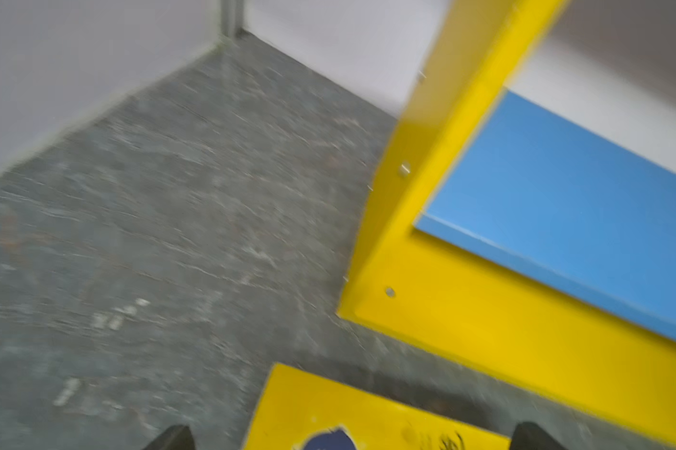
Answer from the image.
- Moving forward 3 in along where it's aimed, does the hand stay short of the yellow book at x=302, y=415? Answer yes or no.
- Yes
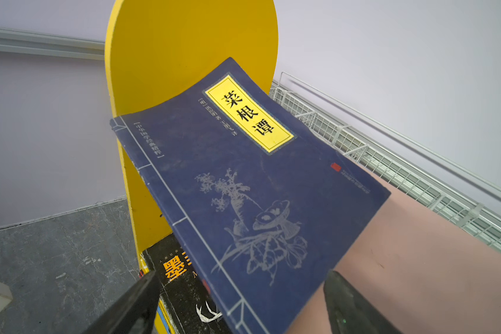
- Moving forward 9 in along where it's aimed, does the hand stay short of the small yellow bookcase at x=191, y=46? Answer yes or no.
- No
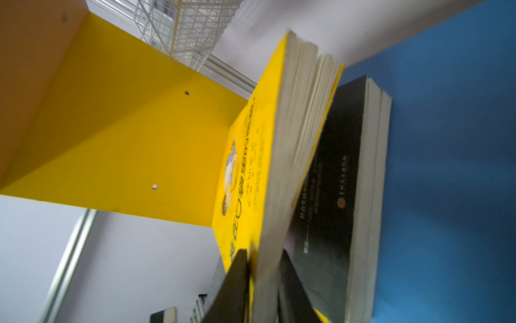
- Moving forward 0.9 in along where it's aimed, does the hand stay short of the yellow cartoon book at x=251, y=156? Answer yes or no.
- Yes
